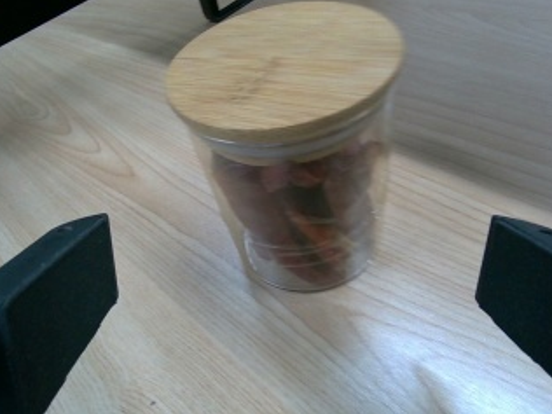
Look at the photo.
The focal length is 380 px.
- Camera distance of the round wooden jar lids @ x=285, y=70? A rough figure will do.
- 8 cm
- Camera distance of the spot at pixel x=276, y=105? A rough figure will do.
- 8 cm
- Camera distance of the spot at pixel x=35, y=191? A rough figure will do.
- 18 cm
